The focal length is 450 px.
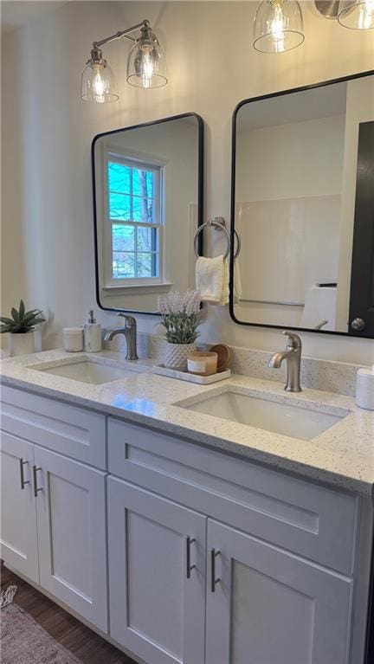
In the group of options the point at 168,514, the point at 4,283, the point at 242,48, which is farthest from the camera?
the point at 4,283

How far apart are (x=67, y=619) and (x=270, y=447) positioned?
1.26m

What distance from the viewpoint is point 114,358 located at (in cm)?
200

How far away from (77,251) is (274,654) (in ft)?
5.96

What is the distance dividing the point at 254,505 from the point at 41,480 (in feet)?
3.04

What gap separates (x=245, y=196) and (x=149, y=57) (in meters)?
0.63

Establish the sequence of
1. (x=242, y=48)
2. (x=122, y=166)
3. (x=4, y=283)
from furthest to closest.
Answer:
(x=4, y=283) → (x=122, y=166) → (x=242, y=48)

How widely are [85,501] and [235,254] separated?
1.01m

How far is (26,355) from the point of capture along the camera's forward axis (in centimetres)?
210

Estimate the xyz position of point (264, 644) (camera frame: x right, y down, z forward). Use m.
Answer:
(0.19, 0.77, 1.12)

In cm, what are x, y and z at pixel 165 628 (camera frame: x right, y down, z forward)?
(-6, 87, 133)

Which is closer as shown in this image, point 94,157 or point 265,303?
point 265,303

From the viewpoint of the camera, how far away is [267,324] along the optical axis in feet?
5.38

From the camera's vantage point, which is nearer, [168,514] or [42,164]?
[168,514]

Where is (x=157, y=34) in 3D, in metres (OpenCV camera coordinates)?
(-0.11, -1.18, 1.79)

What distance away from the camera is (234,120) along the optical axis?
1616 mm

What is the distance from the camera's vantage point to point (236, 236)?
167 centimetres

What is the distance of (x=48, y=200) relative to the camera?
234cm

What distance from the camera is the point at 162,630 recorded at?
1340 millimetres

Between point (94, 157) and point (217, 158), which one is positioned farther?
point (94, 157)

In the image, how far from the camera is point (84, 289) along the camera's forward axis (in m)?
2.25

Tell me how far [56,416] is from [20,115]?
1.73 meters

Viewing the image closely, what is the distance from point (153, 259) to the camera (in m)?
1.94
